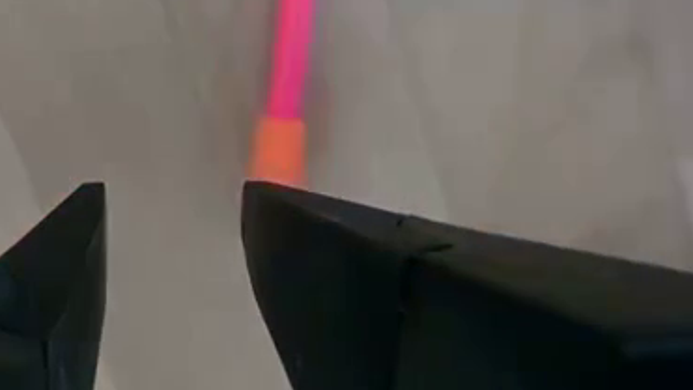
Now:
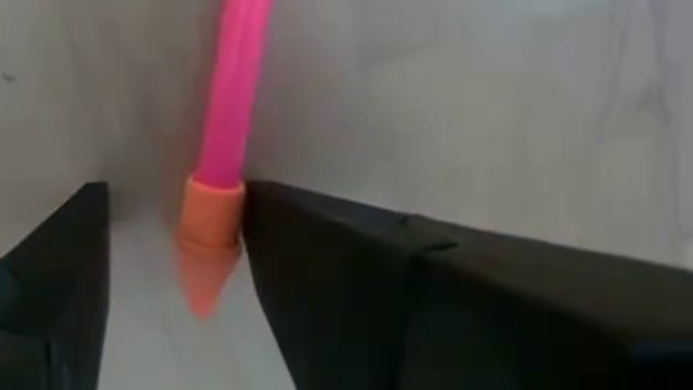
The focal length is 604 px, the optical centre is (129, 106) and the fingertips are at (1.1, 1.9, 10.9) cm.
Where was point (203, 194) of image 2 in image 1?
[271, 131]
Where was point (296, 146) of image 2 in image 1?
[341, 104]
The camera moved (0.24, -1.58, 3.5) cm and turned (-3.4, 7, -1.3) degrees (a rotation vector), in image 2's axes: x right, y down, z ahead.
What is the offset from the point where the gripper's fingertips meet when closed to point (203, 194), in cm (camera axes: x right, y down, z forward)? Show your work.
Match in image 1: (271, 131)
Lens distortion: small
Without the rotation = (271, 131) rotated by (3.4, -7, 1.3) degrees = (195, 97)
Disparity in y = 97 - 194 = -97 px
Pixels from centre = 97 - 106 = -9 px
Depth = (focal length · move down - pixels from centre · move ahead) / disparity = (604 · (-1.58) - (-9) · 3.5) / (-97) = (-954.32 - (-31.5)) / (-97) = -922.82 / (-97) = 9.5 cm
Right of the camera = (x - centre x) · depth / focal length = (203 - 129) · 9.5 / 604 = 1.2 cm
Down from the camera = (y - centre y) · depth / focal length = (194 - 106) · 9.5 / 604 = 1.4 cm
Offset = (right, down, depth) - fingertips = (1.2, 1.4, 9.5) - (1.1, 1.9, 10.9) = (0.1, -0.5, -1.4) cm
If I closed now, would that point be between the fingertips? yes
